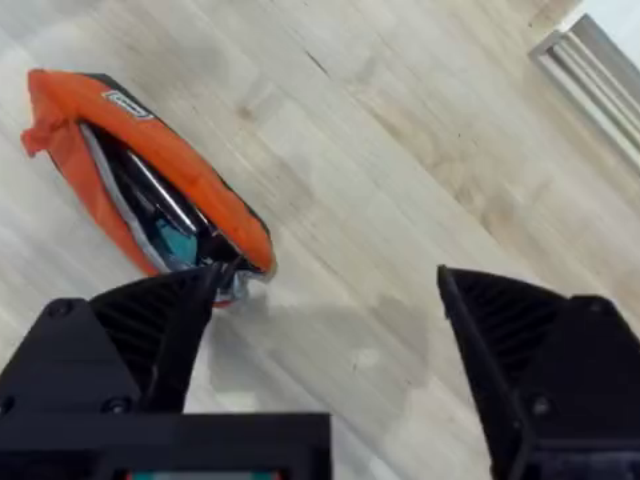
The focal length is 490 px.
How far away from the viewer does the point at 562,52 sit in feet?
1.55

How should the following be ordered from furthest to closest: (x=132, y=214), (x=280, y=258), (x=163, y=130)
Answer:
(x=280, y=258)
(x=163, y=130)
(x=132, y=214)

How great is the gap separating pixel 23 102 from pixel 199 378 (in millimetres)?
282

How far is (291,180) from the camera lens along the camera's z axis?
448 mm

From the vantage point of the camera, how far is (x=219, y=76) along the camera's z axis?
0.45 meters

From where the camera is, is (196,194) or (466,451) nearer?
(196,194)

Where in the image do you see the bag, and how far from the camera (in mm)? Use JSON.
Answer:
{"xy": [146, 180], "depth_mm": 360}

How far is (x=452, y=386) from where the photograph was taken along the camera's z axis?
454 millimetres

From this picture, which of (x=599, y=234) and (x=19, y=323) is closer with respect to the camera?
(x=19, y=323)

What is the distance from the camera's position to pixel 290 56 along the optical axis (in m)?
0.46

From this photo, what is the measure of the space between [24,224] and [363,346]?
31.0cm

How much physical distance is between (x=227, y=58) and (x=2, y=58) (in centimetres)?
19.1

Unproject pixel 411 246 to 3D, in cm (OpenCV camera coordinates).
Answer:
(8.6, 0.6, 45.9)

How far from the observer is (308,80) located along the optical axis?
45.8cm

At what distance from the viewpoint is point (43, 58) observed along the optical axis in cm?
42.5

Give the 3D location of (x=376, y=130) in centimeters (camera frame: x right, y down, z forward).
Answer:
(5.4, -10.5, 46.3)

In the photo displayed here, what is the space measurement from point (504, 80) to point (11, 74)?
18.00 inches

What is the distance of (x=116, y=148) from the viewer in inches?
13.73
